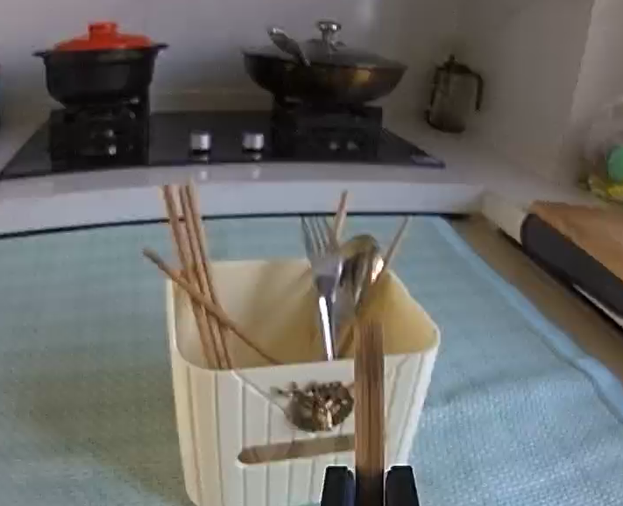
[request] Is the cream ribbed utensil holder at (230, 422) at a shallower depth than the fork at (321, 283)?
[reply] yes
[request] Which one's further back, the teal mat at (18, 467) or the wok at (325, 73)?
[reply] The more distant is the wok.
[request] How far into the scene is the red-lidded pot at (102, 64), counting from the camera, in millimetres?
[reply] That's 838 millimetres.
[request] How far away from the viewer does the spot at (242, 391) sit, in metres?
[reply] About 0.282 metres.
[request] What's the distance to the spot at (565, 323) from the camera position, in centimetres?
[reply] 60.9 centimetres from the camera.
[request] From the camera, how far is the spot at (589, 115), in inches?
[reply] Looks like 37.9 inches.
